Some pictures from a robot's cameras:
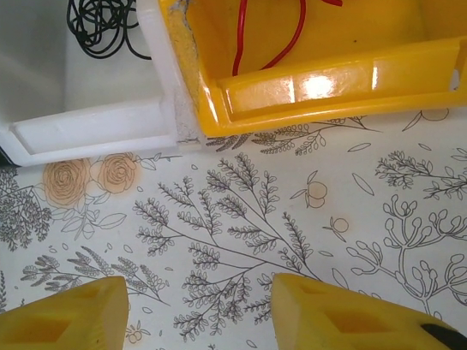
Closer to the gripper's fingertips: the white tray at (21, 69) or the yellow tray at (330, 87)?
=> the yellow tray
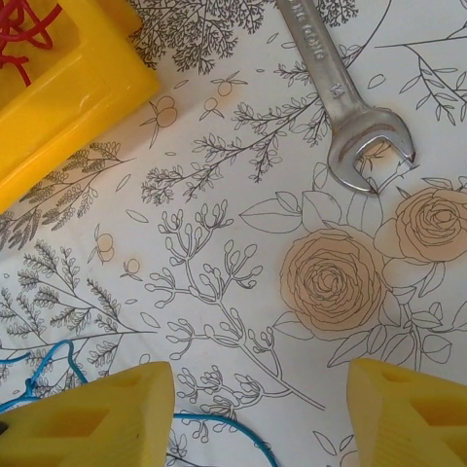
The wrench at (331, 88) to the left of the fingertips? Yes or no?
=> no
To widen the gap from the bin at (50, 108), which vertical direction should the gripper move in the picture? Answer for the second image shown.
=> down
